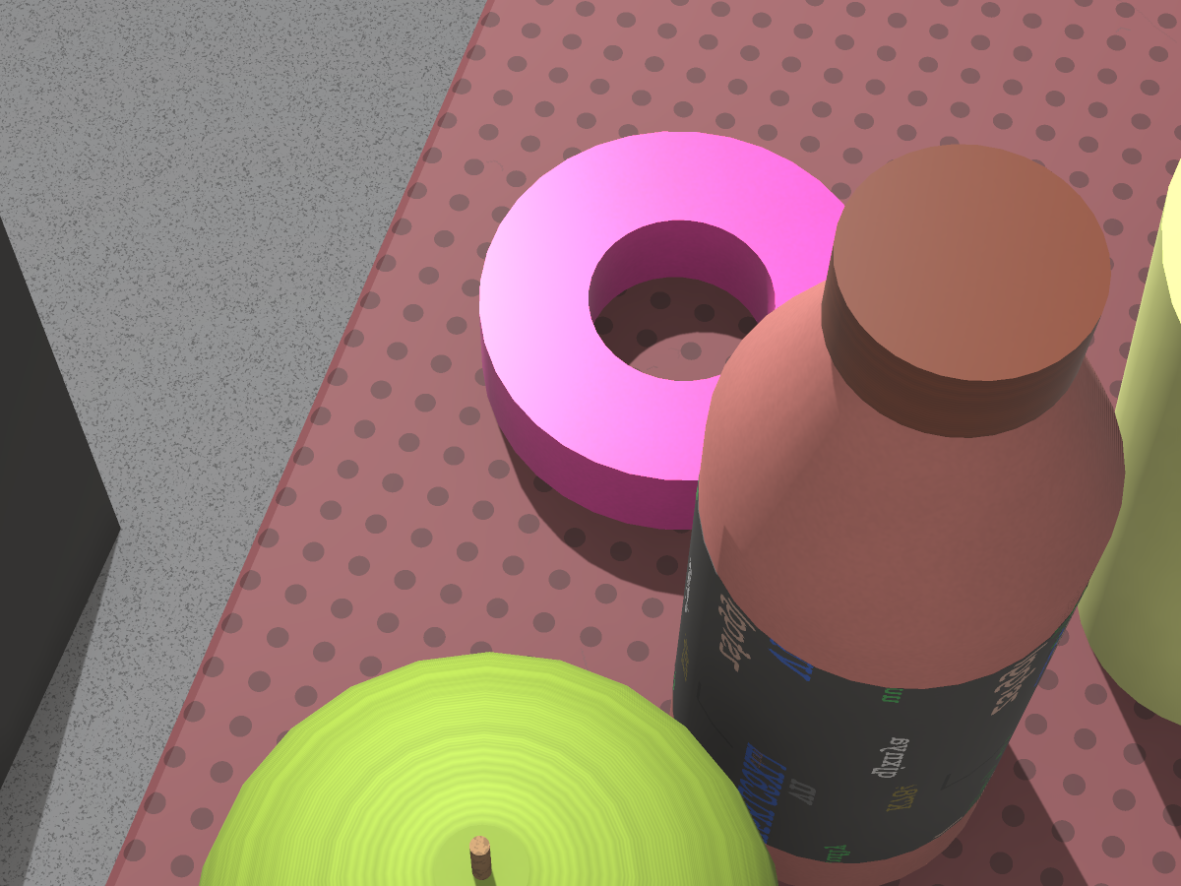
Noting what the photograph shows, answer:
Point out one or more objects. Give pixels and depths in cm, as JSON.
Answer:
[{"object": "bottle", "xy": [900, 513], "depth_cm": 26.8}]

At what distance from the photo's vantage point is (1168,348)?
0.30 meters

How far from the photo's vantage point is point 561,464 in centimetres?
39.2

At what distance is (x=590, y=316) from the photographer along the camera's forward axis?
0.40 meters

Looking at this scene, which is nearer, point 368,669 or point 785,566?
point 785,566

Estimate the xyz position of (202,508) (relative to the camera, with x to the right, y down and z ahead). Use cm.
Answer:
(-20.3, 3.4, 122.1)

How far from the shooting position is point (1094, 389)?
0.918ft

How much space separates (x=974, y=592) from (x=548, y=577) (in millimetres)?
131

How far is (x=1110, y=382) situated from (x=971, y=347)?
17.5 cm

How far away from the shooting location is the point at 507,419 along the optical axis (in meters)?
0.40

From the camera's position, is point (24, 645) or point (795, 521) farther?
point (24, 645)

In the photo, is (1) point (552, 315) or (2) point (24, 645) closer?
(1) point (552, 315)

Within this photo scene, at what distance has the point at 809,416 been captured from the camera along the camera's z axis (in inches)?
10.64

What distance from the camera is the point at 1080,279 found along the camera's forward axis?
9.89 inches

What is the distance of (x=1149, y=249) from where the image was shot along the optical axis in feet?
1.40

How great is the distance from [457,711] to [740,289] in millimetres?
133

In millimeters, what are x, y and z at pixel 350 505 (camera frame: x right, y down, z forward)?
(-41, 11, 401)

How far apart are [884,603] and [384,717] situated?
7.3cm
